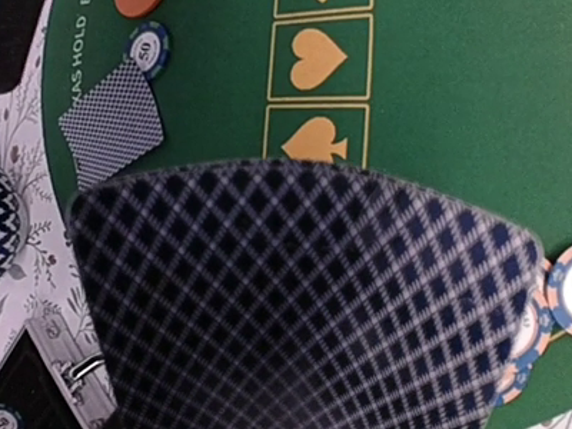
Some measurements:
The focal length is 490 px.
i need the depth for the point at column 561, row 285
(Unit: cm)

about 17.5 centimeters

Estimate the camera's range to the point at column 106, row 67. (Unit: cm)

about 30.5 centimeters

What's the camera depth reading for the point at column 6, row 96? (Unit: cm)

about 37.4 centimeters

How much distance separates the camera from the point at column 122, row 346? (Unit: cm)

about 6.4 centimeters

